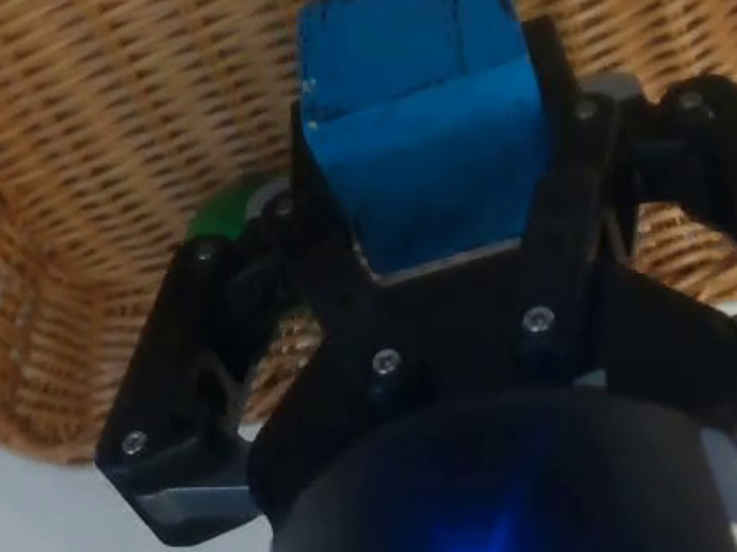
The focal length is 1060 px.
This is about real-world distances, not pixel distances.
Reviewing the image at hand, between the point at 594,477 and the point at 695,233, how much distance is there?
222 millimetres

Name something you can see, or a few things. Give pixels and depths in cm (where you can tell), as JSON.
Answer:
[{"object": "blue cube", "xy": [424, 127]}, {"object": "green ball", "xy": [219, 209], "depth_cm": 32.4}]

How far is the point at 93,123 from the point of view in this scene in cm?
31.9

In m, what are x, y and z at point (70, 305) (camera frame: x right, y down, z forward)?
(-0.101, 0.010, 0.355)

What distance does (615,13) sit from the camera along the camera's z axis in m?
0.307

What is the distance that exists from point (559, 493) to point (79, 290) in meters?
0.274

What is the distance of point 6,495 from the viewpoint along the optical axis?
1.465ft

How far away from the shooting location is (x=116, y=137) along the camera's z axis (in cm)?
32.2

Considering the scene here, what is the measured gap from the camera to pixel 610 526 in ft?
0.351

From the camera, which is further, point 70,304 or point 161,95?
point 70,304

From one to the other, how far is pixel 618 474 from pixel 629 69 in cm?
22.8

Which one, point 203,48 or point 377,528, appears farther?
point 203,48

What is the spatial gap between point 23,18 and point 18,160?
48 millimetres

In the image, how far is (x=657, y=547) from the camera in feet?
0.345

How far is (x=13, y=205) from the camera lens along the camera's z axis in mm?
335

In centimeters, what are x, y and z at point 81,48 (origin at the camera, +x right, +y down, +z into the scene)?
(-8.3, -6.6, 30.2)

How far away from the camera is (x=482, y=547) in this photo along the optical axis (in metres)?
0.108

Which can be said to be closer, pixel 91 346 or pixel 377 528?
pixel 377 528
